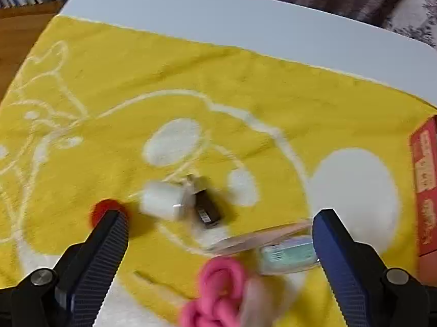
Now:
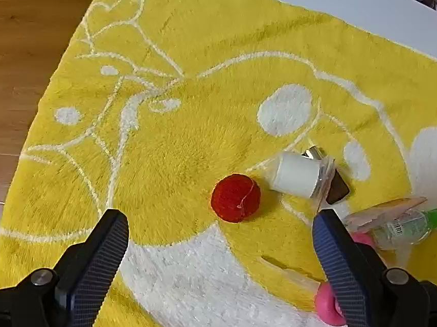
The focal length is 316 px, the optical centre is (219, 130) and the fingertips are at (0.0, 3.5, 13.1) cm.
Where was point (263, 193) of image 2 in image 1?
[133, 216]
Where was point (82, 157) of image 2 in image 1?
[5, 184]
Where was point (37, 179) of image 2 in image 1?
out of view
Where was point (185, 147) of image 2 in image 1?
[79, 176]
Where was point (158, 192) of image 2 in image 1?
[56, 213]
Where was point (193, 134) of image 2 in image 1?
[87, 166]
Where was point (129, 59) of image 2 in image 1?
[48, 104]
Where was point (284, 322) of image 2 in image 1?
out of view
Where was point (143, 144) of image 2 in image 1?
[49, 174]
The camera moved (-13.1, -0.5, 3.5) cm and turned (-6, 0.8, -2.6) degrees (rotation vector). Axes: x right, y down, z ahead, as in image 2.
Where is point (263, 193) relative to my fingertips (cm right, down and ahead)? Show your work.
Same point in image 1: (133, 216)
Lens distortion: small
Corrected for the turn = (133, 216) rotated by (6, -0.8, 2.6) degrees = (127, 178)
Parallax in x = 127 − 263 = -136 px
Pixels from centre = 127 − 219 = -92 px
Depth = (focal length × move right − pixels from centre × move ahead) ÷ parallax = (316 × (-13.1) − (-92) × 3.5) ÷ (-136) = (-4139.6 − (-322)) ÷ (-136) = -3817.6 ÷ (-136) = 28.1 cm
Right of the camera ≈ 4.0 cm
Down from the camera ≈ 5.8 cm
From the fingertips = (right, down, depth) − fingertips = (4.0, 5.8, 28.1) − (0.0, 3.5, 13.1) = (4.0, 2.3, 15.0) cm
Between the fingers? no
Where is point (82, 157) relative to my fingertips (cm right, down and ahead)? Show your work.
Same point in image 1: (5, 184)
Lens distortion: too large to triangulate
Depth by eye ≈ 26.8 cm
Right of the camera ≈ -12.6 cm
Down from the camera ≈ 2.5 cm
From the fingertips = (right, down, depth) − fingertips = (-12.6, 2.5, 26.8) − (0.0, 3.5, 13.1) = (-12.6, -1.0, 13.7) cm
Between the fingers? no
